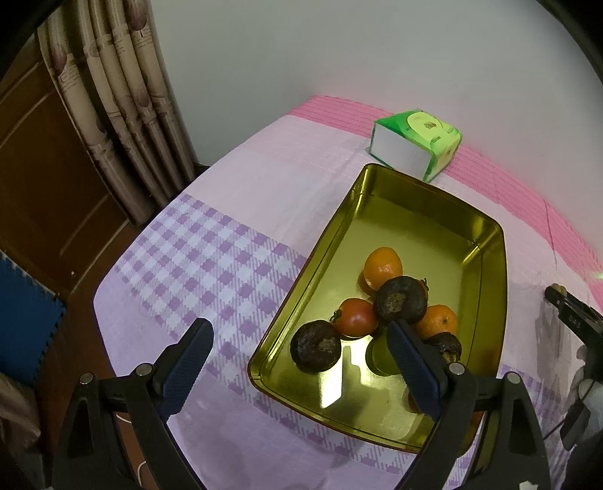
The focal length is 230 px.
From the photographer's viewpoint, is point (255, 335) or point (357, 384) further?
point (255, 335)

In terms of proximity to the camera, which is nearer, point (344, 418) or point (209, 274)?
point (344, 418)

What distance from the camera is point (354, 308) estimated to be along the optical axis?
171 millimetres

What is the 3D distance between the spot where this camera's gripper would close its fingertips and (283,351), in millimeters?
68

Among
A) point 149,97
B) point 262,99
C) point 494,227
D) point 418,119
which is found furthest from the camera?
point 149,97

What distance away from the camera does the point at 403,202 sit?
249mm

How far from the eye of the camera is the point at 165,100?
0.66m

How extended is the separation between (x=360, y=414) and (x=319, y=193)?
0.775ft

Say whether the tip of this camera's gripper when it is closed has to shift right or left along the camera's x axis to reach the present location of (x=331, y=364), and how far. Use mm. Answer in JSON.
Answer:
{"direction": "right", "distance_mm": 23}

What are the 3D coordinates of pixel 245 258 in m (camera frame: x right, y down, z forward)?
(-0.054, 0.002, 0.227)

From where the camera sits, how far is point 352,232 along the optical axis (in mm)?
240

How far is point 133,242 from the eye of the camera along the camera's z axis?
0.795 feet

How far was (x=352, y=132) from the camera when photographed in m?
0.35

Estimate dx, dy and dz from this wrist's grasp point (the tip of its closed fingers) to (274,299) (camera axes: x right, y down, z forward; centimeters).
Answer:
(-2.3, 0.4, 7.4)

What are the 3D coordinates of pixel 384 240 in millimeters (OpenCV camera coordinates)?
(88, -17, 234)

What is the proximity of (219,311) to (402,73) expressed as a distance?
50.6cm

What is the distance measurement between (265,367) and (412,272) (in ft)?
0.54

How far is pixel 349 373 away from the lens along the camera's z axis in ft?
0.56

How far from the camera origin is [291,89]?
1.586 ft

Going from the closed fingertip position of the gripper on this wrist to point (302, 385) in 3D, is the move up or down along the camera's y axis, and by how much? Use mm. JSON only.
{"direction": "down", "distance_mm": 69}

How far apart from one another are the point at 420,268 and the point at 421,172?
137 mm

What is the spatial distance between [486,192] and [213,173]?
434mm

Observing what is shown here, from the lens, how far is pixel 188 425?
14.3cm

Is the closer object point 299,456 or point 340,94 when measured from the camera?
point 299,456

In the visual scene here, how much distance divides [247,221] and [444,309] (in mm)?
216

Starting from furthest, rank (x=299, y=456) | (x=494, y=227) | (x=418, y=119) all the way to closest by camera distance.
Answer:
(x=418, y=119) > (x=494, y=227) > (x=299, y=456)

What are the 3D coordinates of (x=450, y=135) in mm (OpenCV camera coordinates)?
(220, -177, 255)
